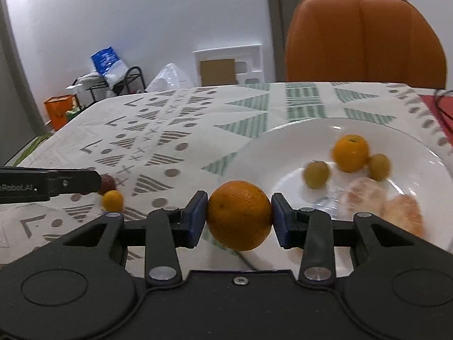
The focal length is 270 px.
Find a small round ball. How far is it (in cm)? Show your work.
Pixel: (316, 171)
Opposite edges: (302, 174), (330, 174)
Size in pixels = 330 − 302 = 28 px
Actual size ≈ 2.6 cm
Depth = focal length × actual size ÷ size in pixels = 270 × 2.6 ÷ 28 = 25.1 cm
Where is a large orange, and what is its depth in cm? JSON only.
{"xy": [240, 210], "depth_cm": 11.7}
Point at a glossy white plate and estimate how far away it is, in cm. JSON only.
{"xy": [271, 161], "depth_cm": 26.0}
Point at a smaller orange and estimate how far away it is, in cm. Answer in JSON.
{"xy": [112, 201], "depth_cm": 24.8}
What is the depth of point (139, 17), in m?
1.651
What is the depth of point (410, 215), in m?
0.163
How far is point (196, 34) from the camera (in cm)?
166.0
